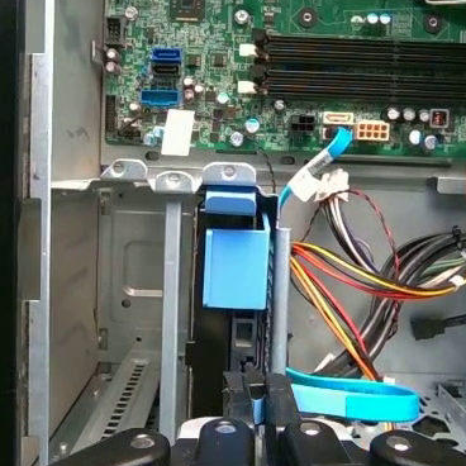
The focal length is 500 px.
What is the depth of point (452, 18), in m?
0.293
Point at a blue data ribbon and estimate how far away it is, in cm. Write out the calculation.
Position in the image: (351, 398)
Edge pixels: (348, 418), (354, 380)
Apparent size = sqrt((354 - 348)^2 + (418 - 380)^2) = 38 px
Physical size ≈ 1.5 cm
Depth = focal length * physical size / apparent size = 500 * 1.5 / 38 = 19.7 cm
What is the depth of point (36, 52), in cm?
15.1
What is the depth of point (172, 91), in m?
0.295
